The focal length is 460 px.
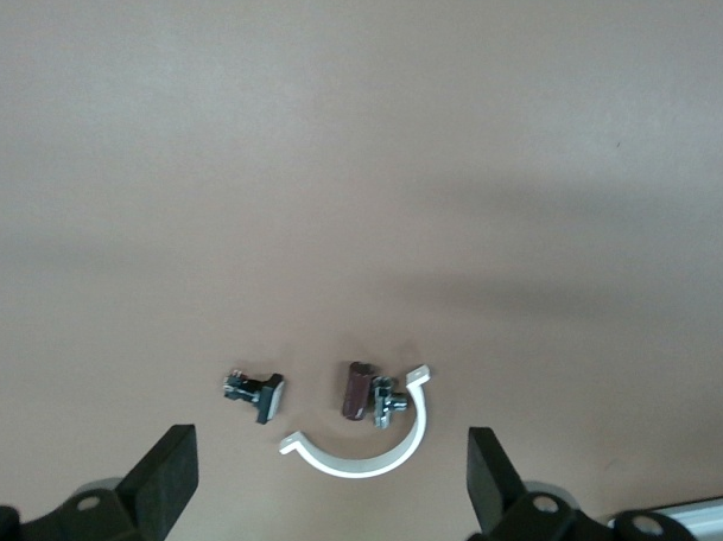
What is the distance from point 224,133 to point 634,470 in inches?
24.46

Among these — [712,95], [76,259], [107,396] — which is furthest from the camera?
[107,396]

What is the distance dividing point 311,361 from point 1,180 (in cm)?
37.6

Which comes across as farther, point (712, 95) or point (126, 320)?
point (126, 320)

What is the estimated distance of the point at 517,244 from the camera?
1.592ft

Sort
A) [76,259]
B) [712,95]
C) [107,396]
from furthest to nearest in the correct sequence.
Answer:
[107,396]
[76,259]
[712,95]

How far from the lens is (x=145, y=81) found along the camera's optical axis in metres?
0.445

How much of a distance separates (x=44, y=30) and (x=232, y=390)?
0.402m

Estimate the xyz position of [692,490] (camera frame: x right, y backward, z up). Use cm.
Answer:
(41.8, -57.1, -27.8)

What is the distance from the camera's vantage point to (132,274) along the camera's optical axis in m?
0.500

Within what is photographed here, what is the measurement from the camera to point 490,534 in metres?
0.090

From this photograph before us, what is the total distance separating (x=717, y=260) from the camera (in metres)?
0.487

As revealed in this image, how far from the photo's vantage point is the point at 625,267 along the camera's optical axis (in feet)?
1.609

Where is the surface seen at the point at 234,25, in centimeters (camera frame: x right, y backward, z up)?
(-11.9, -43.0, 22.9)

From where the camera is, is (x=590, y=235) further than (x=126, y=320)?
No

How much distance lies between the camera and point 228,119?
0.454 metres

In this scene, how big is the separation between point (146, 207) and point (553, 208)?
0.423m

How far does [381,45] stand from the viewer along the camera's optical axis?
43.3 cm

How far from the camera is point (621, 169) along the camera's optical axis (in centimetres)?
46.1

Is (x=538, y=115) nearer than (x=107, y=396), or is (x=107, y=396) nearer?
(x=538, y=115)

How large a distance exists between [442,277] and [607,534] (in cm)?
40.0

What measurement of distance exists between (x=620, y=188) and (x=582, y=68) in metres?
0.125

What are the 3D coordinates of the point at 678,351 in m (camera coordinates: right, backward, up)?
(0.361, -0.518, -0.093)
